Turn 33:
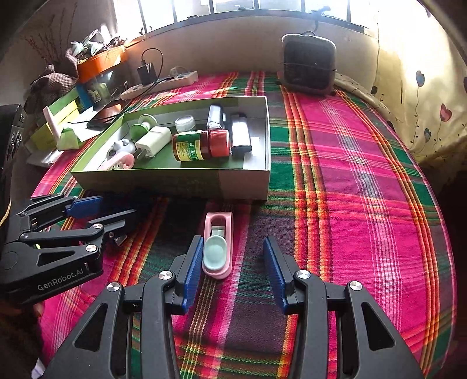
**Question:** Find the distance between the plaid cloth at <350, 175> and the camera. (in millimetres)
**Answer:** 159 mm.

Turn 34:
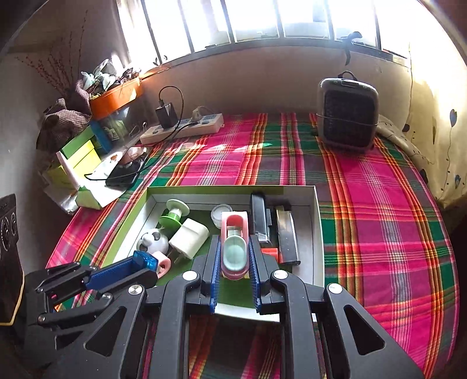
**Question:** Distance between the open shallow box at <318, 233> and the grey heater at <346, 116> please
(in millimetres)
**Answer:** 219 mm.

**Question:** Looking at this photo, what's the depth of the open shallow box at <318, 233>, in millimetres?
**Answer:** 159 mm.

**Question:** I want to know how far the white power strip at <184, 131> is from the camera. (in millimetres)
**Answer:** 434 mm.

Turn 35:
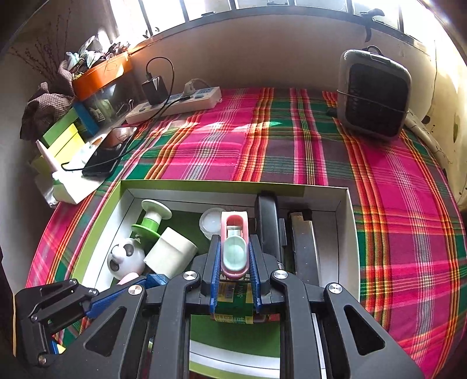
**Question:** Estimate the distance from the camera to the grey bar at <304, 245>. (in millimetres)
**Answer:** 127 mm.

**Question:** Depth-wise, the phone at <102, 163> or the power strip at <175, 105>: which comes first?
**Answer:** The phone.

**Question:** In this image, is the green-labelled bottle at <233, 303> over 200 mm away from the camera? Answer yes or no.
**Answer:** No.

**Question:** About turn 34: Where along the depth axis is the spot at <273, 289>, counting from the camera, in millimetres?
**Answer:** 72 mm.

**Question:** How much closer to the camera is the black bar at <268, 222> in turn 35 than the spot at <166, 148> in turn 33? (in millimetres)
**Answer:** 84 mm.

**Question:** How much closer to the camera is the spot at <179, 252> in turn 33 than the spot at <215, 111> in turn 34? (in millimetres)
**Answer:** 408 mm.

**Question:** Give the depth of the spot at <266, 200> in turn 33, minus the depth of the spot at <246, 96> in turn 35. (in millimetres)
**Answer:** -202 mm.

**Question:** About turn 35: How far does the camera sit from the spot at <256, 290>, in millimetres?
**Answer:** 73 mm.

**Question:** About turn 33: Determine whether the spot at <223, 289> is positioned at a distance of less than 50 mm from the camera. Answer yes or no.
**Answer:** No.

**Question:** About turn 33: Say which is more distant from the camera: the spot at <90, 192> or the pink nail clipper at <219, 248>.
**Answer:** The spot at <90, 192>.

